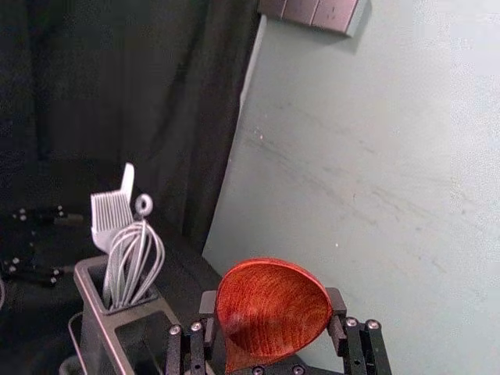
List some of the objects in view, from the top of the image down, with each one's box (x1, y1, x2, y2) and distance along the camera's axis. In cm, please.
1. black curtain: [0, 0, 259, 252]; 77.8 cm
2. gray pastry brush: [91, 163, 134, 253]; 27.0 cm
3. gray utensil holder: [73, 255, 179, 375]; 24.8 cm

